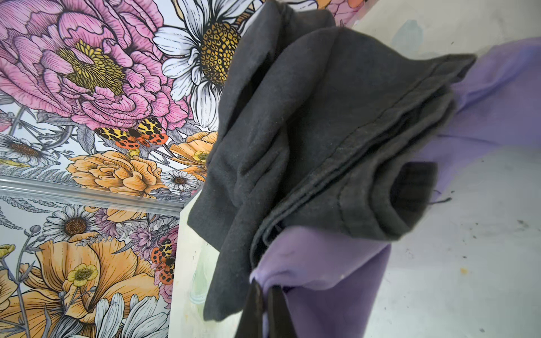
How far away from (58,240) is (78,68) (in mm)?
518

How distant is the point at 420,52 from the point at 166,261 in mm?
858

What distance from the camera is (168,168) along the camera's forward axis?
0.60 m

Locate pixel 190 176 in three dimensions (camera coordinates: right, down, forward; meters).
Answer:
(-0.254, -0.009, 0.648)

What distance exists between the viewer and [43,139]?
449 mm

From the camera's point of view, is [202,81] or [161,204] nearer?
[202,81]

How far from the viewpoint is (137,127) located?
1.471ft

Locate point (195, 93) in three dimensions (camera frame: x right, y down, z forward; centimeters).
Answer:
(-14.4, -16.5, 39.2)

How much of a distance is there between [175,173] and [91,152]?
211 millimetres

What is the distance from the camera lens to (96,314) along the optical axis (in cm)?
55.3

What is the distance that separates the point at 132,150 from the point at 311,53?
0.55 m

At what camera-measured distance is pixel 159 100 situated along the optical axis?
15.64 inches

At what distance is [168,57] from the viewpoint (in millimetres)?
328

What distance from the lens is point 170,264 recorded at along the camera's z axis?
72.6cm

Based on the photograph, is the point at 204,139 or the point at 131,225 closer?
the point at 204,139

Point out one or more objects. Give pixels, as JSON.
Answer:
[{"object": "dark garments", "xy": [307, 131]}, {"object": "lavender cloth", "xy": [322, 263]}]

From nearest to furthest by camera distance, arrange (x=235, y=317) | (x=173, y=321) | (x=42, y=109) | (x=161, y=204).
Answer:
(x=235, y=317) → (x=42, y=109) → (x=173, y=321) → (x=161, y=204)

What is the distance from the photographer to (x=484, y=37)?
0.541 feet
